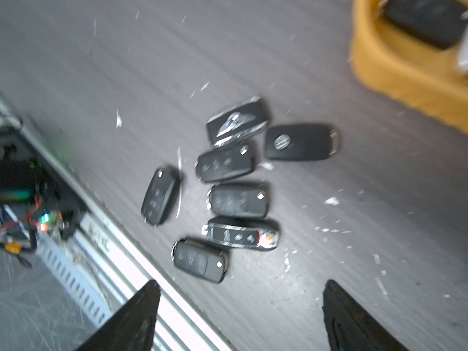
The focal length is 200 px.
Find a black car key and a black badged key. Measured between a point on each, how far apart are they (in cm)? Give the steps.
Black car key: pixel (203, 261), depth: about 22.3 cm
Black badged key: pixel (163, 186), depth: about 23.3 cm
Difference in the image plane: about 9.0 cm
Depth difference = 23.3 - 22.3 = 1.0 cm
Total distance = sqrt(difference in the image plane^2 + depth difference^2) = sqrt(9.0^2 + 1.0^2) = 9.1 cm
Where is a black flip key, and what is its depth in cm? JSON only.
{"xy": [224, 163], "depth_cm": 21.3}
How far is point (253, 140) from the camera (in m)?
0.22
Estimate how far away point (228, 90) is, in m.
0.23
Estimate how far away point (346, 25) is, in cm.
19.3
